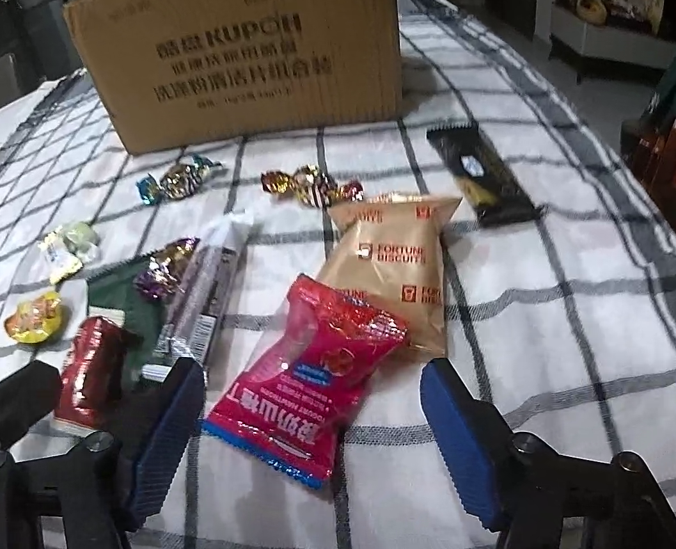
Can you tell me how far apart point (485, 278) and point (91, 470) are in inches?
7.00

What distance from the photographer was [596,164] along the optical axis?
0.750 feet

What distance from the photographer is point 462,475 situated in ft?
0.273

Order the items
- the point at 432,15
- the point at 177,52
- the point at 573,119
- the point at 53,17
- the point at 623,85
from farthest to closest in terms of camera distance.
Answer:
the point at 623,85
the point at 53,17
the point at 432,15
the point at 573,119
the point at 177,52

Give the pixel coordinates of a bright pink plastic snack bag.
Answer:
(306, 392)

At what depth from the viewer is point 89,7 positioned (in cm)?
18.4

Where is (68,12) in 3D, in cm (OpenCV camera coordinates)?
(-18.9, -18.5, 18.3)

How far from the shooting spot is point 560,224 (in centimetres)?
20.0

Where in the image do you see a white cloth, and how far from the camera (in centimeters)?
(530,277), 18.2 centimeters

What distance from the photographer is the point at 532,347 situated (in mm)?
159

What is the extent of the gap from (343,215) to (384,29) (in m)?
0.136

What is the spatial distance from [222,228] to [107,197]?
140mm

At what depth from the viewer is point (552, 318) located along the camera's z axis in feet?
0.545

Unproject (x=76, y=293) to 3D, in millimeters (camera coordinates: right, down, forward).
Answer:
(-165, 14, 210)

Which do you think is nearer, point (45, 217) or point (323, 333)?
point (323, 333)

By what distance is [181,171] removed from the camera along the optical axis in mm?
248

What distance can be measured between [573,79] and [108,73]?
2393 millimetres

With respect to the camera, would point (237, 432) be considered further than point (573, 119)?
No

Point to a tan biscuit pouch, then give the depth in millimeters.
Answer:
(389, 264), 160 millimeters

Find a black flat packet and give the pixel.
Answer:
(482,181)

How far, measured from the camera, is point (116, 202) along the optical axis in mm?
264
